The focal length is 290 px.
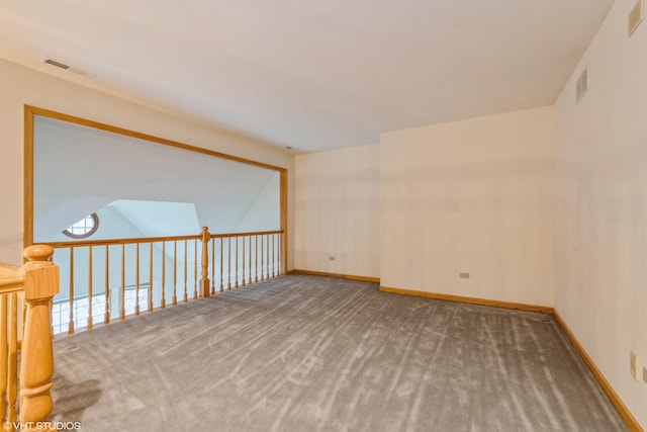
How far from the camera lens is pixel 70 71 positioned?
8.39 feet

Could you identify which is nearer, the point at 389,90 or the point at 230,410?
the point at 230,410

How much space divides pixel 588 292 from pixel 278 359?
245cm

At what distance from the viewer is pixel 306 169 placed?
569cm

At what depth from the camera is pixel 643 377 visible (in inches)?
57.2

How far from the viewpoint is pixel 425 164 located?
13.4ft

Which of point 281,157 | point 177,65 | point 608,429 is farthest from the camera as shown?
point 281,157

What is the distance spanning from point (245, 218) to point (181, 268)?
2.37 m

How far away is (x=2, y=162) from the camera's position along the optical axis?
2.35 meters

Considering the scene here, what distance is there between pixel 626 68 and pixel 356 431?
253 centimetres

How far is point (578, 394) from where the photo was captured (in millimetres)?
1814

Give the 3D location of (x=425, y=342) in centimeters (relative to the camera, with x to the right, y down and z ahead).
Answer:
(90, 113, 257)

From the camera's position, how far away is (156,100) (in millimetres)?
3174

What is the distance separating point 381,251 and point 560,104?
2722mm

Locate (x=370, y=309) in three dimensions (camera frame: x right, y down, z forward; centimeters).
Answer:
(57, 113, 352)

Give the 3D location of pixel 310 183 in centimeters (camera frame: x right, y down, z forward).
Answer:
(-25, -63, 563)

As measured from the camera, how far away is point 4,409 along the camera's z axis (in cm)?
123

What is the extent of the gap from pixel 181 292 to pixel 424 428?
28.8ft

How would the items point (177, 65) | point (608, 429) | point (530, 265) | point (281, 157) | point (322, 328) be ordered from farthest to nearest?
point (281, 157) > point (530, 265) > point (322, 328) > point (177, 65) > point (608, 429)

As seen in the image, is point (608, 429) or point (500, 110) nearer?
point (608, 429)

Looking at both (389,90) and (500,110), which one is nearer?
(389,90)

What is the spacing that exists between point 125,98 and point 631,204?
4311 millimetres

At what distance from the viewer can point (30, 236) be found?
2502 millimetres
